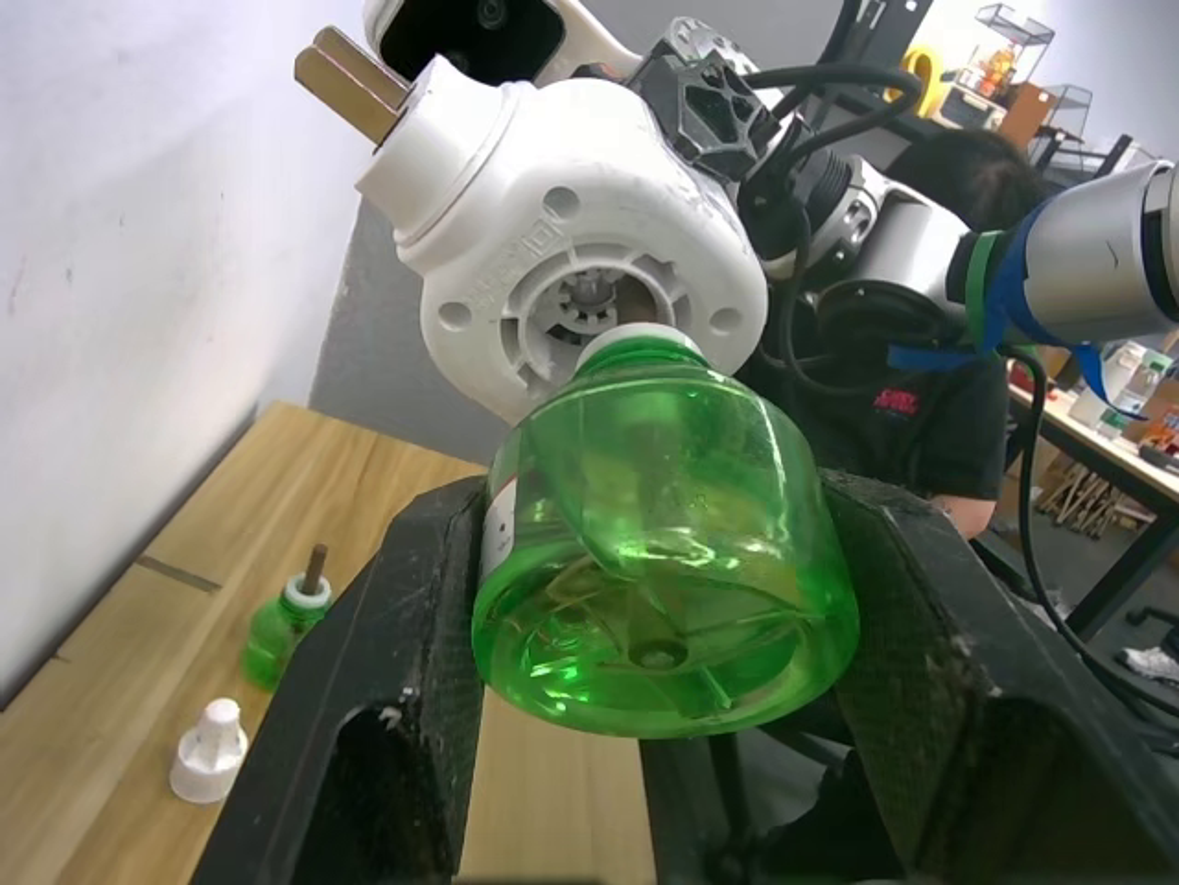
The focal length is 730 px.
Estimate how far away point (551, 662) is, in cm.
8.0
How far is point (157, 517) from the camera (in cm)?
43.9
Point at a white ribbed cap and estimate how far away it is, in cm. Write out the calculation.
Position in the image: (210, 751)
Opposite edges: (189, 800), (234, 701)
Apparent size = √((234 - 189)² + (800 - 701)²) = 109 px
Physical size ≈ 4.2 cm
Depth = focal length × physical size / apparent size = 730 × 4.2 / 109 = 28.1 cm
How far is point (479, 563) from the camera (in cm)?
7.9
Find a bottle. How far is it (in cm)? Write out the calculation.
Position in the image: (665, 598)
Opposite edges: (485, 530), (833, 530)
Apparent size = 833 - 485 = 348 px
Physical size ≈ 3.7 cm
Depth = focal length × physical size / apparent size = 730 × 3.7 / 348 = 7.8 cm
